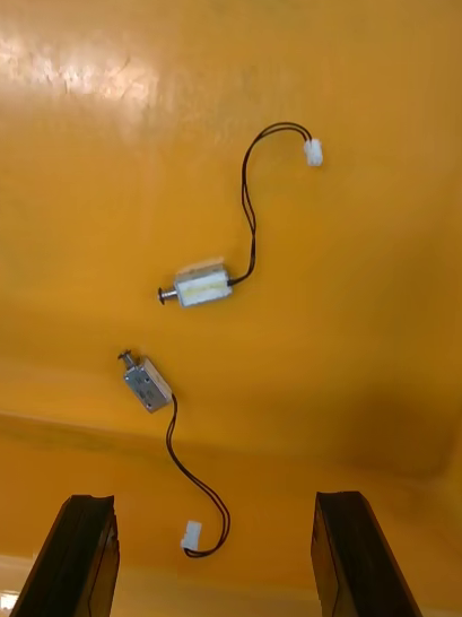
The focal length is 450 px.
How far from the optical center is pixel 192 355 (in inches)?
7.45

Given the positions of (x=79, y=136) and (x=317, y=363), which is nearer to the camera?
(x=79, y=136)

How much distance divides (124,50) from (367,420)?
0.179 metres

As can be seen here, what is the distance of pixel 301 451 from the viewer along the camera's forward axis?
20.5 centimetres

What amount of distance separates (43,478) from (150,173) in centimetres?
12.5

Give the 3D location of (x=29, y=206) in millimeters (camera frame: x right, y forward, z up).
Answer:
(-78, 168, 39)

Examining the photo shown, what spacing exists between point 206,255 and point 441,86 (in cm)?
10.5

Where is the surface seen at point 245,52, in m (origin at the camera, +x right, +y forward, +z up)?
(0.005, 0.153, 0.090)

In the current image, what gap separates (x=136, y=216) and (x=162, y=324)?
4.5 cm

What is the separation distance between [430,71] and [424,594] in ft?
0.599

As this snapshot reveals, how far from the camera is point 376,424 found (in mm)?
202

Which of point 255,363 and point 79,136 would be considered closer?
point 79,136

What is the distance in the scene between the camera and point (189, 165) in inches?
6.49

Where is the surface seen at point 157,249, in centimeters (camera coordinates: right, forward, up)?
(-2.9, 17.4, 2.3)

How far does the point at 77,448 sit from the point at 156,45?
6.37 inches

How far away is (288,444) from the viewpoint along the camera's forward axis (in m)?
0.204

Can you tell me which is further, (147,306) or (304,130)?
(147,306)

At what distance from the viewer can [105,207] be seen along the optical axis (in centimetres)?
16.9

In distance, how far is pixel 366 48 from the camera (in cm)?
15.4

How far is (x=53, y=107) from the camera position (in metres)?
0.157

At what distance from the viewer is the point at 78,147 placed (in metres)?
0.162
